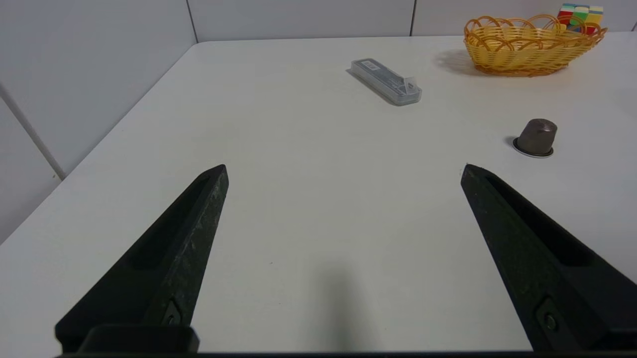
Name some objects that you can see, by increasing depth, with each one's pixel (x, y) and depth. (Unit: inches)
- brown coffee capsule: [536, 139]; 11.8 in
- clear plastic case: [399, 90]; 15.1 in
- yellow wicker basket: [539, 44]; 16.0 in

